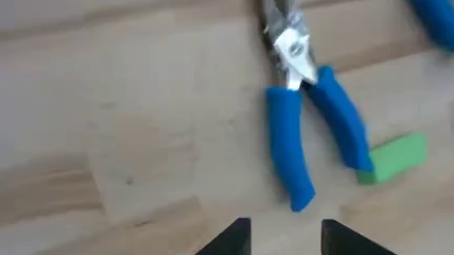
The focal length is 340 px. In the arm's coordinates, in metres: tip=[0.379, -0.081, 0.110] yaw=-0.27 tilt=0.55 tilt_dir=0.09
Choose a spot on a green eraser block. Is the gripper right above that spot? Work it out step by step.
Green eraser block: pixel (399, 154)
Spot straight below the gripper: (189, 183)
Gap right in the picture ≈ 0.149 m
Gap up in the picture ≈ 0.009 m
Picture right, in the arm's axes = (cos(yaw), sin(yaw)) = (cos(-0.27), sin(-0.27)) = (0.964, -0.267)
Picture up, in the arm's axes = (-sin(yaw), cos(yaw)) = (0.267, 0.964)
Move = gap right · picture right + gap up · picture up = 0.149 · (0.964, -0.267) + 0.009 · (0.267, 0.964) = (0.146, -0.031) m
New position = tip + move = (0.379, -0.081) + (0.146, -0.031) = (0.525, -0.112) m
Distance to move = √(0.146² + (-0.031)²) = 0.149 m
Lined up (within 0.02 m)? 0.149 ≥ 0.02, so no
